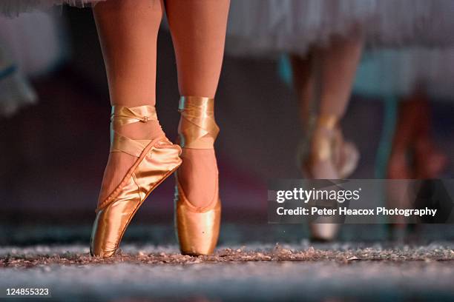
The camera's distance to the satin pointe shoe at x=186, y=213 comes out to 167 cm.
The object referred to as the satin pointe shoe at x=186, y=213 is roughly 26 cm long.
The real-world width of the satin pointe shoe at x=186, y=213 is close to 7 cm.
